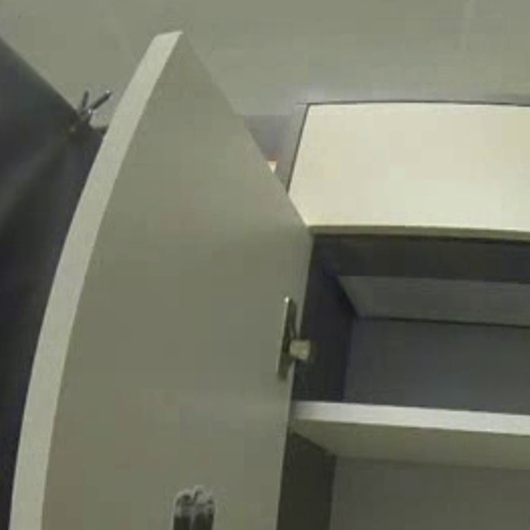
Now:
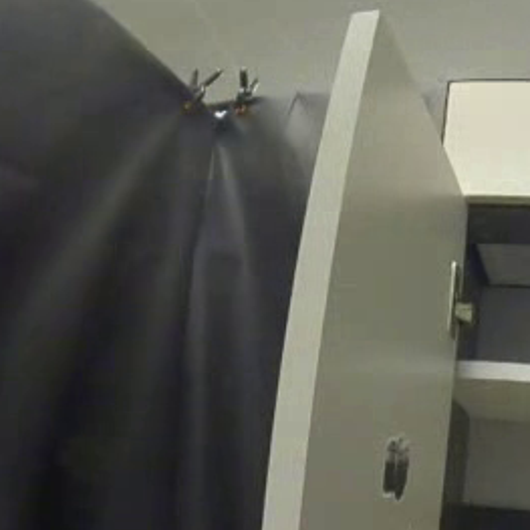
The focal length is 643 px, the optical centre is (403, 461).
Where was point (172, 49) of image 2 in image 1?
[72, 71]
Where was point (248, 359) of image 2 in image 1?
hidden
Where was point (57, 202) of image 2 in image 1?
out of view
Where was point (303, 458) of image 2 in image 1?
[40, 519]
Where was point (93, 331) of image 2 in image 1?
out of view
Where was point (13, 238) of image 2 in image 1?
out of view
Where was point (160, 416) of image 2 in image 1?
hidden
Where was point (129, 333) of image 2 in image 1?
out of view
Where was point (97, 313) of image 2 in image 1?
out of view
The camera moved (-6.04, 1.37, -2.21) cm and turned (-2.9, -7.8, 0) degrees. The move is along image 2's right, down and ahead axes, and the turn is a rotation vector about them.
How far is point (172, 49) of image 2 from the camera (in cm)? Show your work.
Same point in image 1: (72, 71)
Lens distortion: too large to triangulate
Depth: about 111.6 cm
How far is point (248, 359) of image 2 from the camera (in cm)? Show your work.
Same point in image 1: hidden, so can't triangulate
Depth: about 90.3 cm
